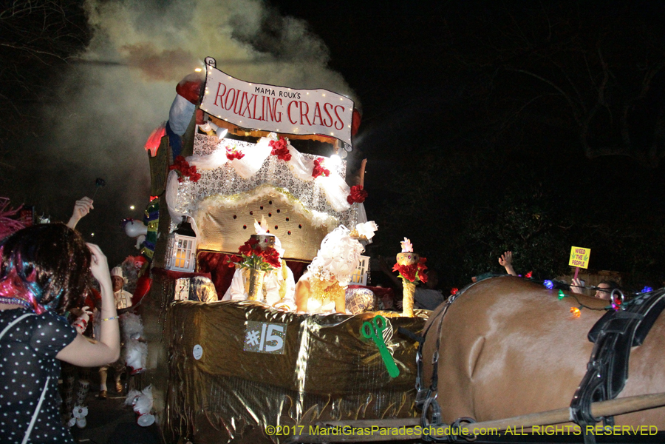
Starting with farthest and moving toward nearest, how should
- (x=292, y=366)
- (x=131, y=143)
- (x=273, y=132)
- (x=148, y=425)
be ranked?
1. (x=131, y=143)
2. (x=273, y=132)
3. (x=148, y=425)
4. (x=292, y=366)

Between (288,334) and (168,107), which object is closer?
(288,334)

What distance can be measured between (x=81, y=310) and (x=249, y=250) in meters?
2.03

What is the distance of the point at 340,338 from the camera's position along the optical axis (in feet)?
15.5

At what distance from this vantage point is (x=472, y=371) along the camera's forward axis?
2.93 metres

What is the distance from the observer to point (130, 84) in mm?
12930

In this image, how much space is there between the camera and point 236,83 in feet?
25.1

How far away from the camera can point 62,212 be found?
66.5 ft

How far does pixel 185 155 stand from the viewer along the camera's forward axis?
779 cm

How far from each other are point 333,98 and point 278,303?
366 centimetres

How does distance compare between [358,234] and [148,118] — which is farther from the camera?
[148,118]

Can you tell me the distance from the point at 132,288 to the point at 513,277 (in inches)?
359

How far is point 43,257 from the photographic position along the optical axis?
6.51 ft

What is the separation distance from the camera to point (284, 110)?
789cm

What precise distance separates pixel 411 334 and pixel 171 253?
4369 mm

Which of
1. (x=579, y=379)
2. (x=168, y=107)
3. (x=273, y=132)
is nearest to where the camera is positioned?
(x=579, y=379)

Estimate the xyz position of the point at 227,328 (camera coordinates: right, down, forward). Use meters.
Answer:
(-1.13, 1.16, 5.12)

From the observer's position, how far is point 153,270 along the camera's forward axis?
713cm

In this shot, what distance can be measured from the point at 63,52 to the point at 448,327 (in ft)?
37.8

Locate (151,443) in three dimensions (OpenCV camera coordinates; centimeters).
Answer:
(-217, 266, 567)

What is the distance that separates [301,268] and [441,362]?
527cm

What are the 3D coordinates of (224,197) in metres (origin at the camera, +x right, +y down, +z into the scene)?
(-1.76, -0.41, 7.73)

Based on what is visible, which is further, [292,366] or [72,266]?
[292,366]
